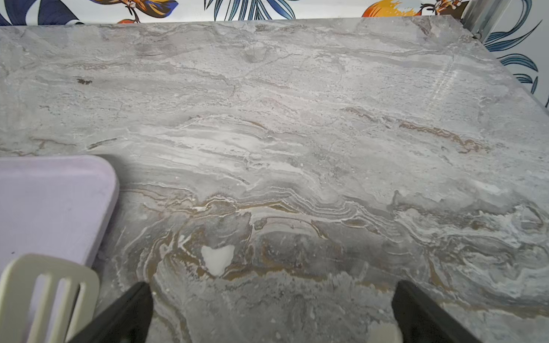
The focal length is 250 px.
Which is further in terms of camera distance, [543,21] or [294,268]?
[543,21]

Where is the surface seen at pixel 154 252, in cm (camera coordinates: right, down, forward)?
(-7.5, 4.7, 16.0)

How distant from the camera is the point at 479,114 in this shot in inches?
8.71

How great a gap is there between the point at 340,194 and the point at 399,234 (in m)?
0.044

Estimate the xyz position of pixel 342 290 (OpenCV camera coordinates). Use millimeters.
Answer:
(38, 62, 145)

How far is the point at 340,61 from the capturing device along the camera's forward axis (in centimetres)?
27.2

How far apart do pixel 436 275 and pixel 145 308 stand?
15.1 centimetres

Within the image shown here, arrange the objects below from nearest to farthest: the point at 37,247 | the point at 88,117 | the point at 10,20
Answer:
1. the point at 37,247
2. the point at 88,117
3. the point at 10,20

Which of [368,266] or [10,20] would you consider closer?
[368,266]

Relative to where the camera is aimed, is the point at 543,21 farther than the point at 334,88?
Yes

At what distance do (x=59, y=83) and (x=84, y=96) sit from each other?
0.044m

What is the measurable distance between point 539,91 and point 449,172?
0.247 meters

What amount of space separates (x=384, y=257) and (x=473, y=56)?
0.261 m

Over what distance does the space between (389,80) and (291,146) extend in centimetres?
13.3

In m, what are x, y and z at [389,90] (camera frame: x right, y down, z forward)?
(0.114, -0.075, 0.243)

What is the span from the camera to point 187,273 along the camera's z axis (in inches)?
6.00

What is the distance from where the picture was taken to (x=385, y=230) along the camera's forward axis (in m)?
0.164

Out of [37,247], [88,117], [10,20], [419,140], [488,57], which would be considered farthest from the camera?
[10,20]

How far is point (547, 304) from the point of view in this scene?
13.9 centimetres

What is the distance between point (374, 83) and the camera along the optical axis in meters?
0.248

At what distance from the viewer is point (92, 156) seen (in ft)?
0.611

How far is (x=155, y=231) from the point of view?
0.549 feet

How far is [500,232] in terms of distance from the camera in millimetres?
161
